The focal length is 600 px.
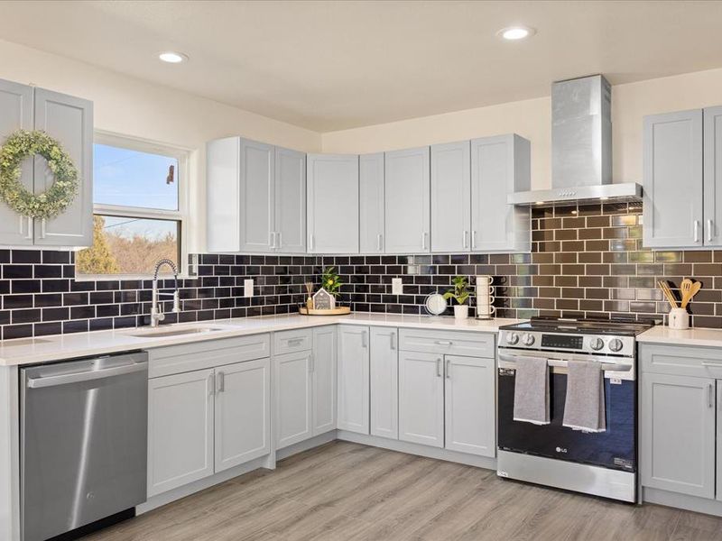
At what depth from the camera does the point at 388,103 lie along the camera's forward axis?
4413 mm

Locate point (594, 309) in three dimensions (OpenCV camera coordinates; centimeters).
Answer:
(159, 27, 406)

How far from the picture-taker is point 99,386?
287 cm

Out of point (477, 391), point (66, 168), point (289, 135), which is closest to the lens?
point (66, 168)

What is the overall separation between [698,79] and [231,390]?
11.4ft

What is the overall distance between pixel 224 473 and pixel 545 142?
3097 millimetres

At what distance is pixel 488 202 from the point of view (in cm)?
417

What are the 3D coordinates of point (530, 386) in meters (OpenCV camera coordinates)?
(0.99, 0.68, 3.50)

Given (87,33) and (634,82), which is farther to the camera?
(634,82)

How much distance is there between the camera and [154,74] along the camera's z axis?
12.2 ft

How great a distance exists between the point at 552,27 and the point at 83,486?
3213 millimetres

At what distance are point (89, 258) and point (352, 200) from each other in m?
2.01

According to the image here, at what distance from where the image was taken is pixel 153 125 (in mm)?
3914

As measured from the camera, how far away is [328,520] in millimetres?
3096

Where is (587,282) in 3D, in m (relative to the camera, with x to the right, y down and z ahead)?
(1.55, 0.08, 4.09)

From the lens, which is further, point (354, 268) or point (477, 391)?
point (354, 268)

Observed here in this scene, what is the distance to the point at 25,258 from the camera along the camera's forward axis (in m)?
3.23

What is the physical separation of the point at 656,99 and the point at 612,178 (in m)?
0.56

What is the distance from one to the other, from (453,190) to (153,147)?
2104 mm

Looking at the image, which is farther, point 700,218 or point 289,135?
point 289,135

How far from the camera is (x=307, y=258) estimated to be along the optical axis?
17.5 ft

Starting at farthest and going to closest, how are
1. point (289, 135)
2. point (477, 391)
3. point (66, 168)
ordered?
point (289, 135), point (477, 391), point (66, 168)

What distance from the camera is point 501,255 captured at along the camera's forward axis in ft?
14.6
